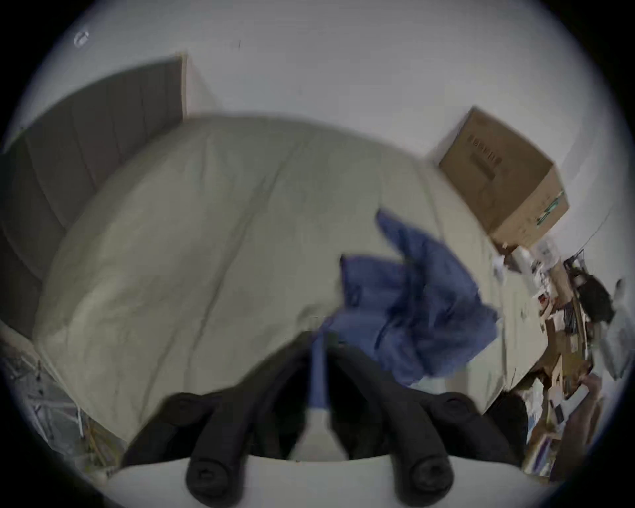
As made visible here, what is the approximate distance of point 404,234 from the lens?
1.288 ft

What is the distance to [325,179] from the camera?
483 millimetres

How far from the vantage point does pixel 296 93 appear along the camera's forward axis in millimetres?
668

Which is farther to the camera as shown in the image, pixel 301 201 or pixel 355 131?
pixel 355 131

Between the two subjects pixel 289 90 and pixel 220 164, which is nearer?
pixel 220 164

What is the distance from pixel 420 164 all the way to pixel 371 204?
0.650 metres

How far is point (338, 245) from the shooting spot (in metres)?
0.355

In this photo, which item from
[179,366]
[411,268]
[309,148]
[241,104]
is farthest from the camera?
[241,104]

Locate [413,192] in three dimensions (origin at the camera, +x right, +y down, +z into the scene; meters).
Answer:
(0.337, -0.220, 0.587)

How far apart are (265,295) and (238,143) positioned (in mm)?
538

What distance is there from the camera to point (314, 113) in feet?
2.495

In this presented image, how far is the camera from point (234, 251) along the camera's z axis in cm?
29.5

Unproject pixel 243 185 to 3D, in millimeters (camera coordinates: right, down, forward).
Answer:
(-173, -163, 398)

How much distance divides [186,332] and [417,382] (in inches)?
13.88

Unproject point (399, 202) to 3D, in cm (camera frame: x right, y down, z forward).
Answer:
(23.9, -15.4, 51.0)

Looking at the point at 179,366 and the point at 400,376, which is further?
the point at 400,376

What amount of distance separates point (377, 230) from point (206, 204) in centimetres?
37.7

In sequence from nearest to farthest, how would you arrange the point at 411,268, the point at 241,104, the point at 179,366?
the point at 179,366 < the point at 411,268 < the point at 241,104

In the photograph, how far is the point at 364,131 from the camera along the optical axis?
2.724ft

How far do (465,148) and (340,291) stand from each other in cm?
111.4

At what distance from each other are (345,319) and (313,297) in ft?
0.200

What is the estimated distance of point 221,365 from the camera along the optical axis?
0.638 feet

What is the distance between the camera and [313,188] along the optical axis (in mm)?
445
